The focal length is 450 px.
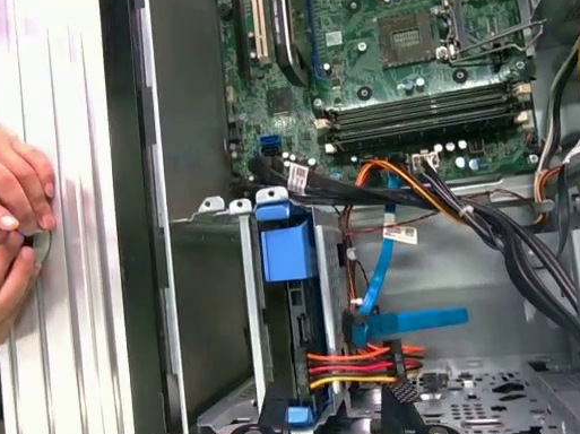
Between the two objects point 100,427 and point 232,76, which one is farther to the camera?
point 100,427

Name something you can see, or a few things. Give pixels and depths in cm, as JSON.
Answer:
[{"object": "disk", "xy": [294, 332], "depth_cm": 23.2}]

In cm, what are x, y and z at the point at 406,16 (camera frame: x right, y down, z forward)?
(9.4, -16.1, 35.9)

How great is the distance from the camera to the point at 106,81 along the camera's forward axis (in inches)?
9.69

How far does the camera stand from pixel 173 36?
0.967 ft

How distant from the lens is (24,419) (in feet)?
1.514

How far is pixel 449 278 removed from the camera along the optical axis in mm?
357

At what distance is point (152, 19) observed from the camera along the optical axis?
25.3 centimetres

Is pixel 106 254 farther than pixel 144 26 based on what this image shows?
Yes

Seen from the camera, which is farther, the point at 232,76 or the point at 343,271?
the point at 232,76

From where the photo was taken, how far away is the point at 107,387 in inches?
17.21

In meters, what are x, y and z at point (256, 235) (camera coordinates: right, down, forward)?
(-0.018, 0.010, 0.243)

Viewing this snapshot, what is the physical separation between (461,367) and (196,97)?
28.9 centimetres

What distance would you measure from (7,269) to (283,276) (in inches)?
12.72

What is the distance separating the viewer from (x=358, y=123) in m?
0.358

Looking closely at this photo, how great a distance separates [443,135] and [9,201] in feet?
1.271

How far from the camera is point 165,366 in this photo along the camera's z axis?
231mm

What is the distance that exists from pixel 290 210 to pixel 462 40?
8.65 inches
